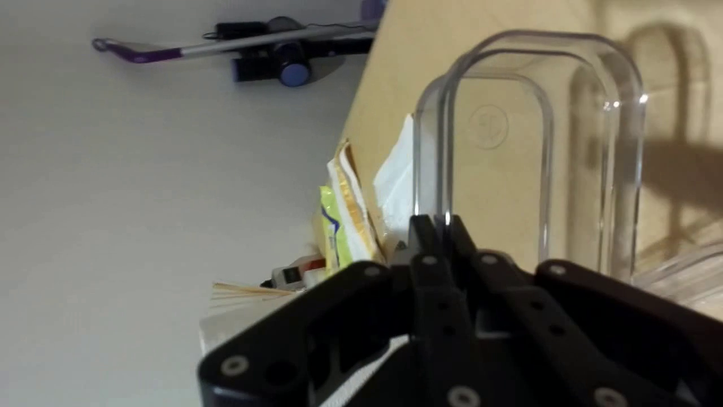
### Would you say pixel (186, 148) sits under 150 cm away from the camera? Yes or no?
yes

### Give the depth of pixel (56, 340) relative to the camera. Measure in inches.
Close to 29.7 in.

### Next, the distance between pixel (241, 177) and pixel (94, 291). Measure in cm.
Approximately 39.7 cm.

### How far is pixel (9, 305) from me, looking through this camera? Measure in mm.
I'd say 762 mm.

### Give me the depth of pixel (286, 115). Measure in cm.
Roughly 119.2 cm from the viewpoint.

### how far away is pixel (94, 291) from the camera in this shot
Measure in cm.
81.4 cm.

